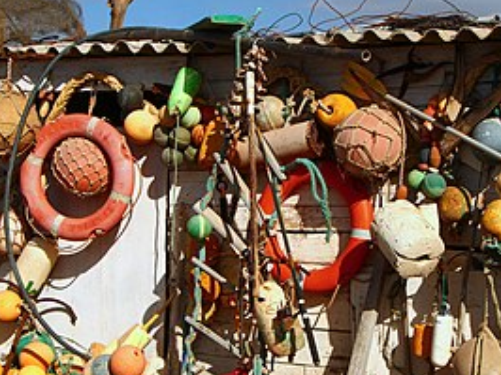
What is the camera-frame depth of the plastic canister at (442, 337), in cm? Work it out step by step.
Opposite edges: (445, 313), (439, 368)
Real size parallel to the image plane ≈ 37.0 cm
Size in the image = √((445 - 439)² + (368 - 313)²) = 55 px
Focal length ≈ 1000 px
Depth = focal length × real size / size in the image = 1000 × 37.0 / 55 = 672.7 cm
